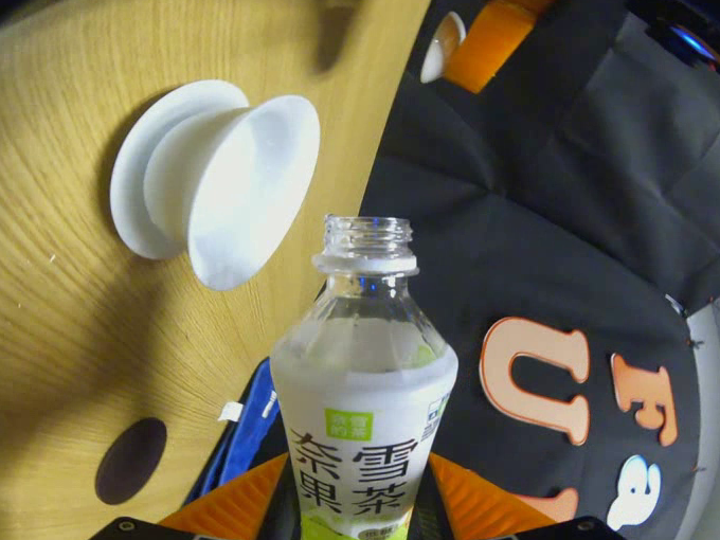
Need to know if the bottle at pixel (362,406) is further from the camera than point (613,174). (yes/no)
No
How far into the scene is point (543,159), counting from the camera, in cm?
73.3 cm, roughly.
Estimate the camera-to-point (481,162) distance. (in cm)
Around 78.9 cm.
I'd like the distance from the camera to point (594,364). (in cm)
That's 63.2 cm.
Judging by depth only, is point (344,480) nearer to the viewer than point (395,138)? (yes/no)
Yes
